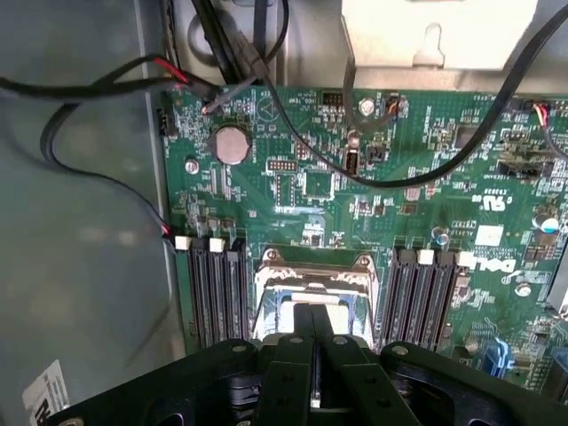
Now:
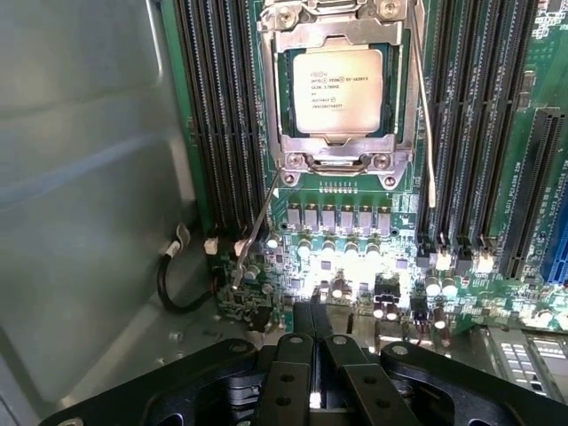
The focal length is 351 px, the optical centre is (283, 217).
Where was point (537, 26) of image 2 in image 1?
[452, 301]
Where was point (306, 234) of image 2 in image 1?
hidden
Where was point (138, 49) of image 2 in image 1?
[157, 293]
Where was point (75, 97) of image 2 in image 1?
[118, 374]
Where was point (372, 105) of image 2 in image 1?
hidden
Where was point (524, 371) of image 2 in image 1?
out of view
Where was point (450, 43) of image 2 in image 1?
[396, 306]
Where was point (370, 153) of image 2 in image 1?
hidden
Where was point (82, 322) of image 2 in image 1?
out of view
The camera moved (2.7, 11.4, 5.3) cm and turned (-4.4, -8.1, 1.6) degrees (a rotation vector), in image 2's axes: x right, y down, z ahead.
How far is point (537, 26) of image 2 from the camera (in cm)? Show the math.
Match in image 1: (452, 301)
Lens distortion: small
With the camera's turn undone = (452, 301) rotated by (4.4, 8.1, -1.6) degrees = (517, 273)
Disparity in y = 273 - 26 = 247 px
Pixels from centre = 273 - 217 = 56 px
Depth = (focal length × move down - pixels from centre × move ahead) / disparity = (351 × 11.4 - 56 × 5.3) / 247 = (4001.4 - 296.8) / 247 = 3704.6 / 247 = 15.0 cm
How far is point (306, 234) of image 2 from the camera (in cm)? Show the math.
Match in image 1: hidden, so can't triangulate
Depth ≈ 22.0 cm
